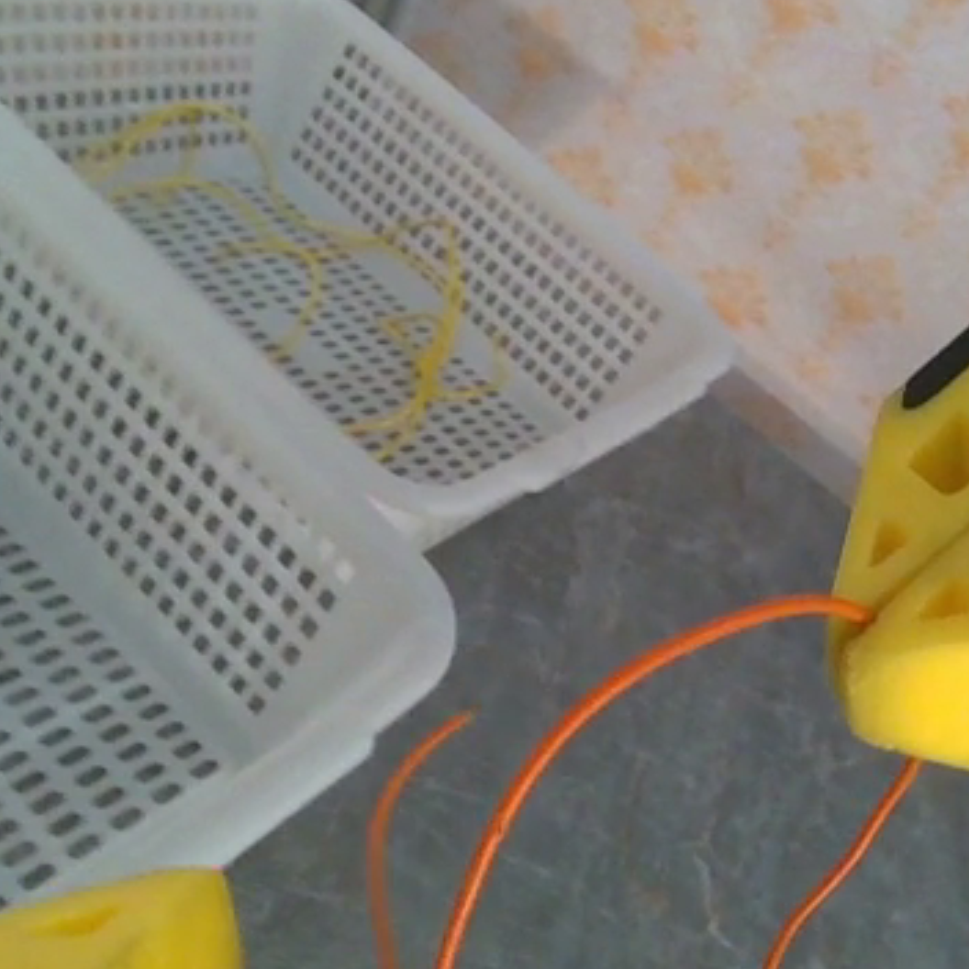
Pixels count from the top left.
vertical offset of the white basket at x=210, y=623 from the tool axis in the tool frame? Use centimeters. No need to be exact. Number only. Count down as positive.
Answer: 13
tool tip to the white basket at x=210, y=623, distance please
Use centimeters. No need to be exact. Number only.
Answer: 33
